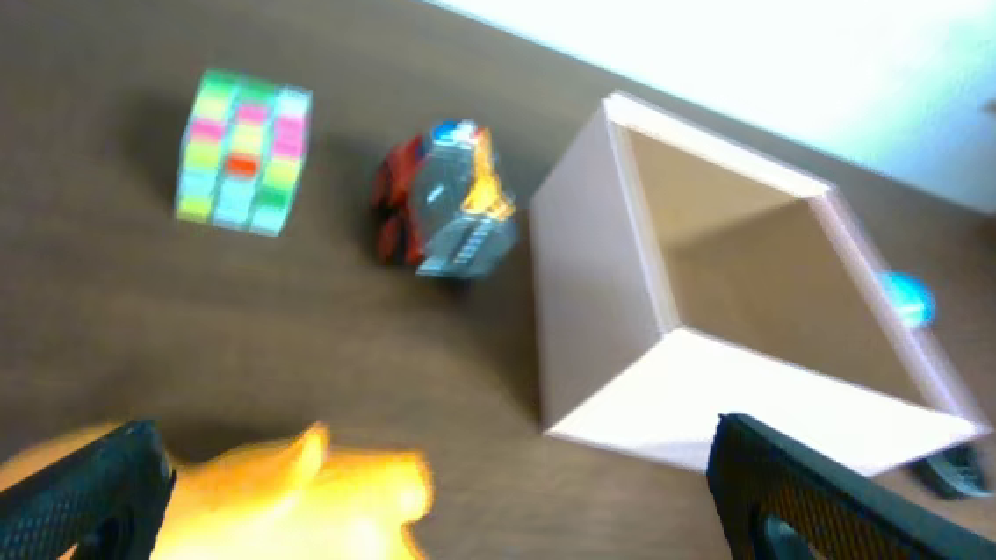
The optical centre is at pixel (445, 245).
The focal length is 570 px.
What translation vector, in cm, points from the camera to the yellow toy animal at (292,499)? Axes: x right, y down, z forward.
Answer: (-4.7, 7.7, 17.2)
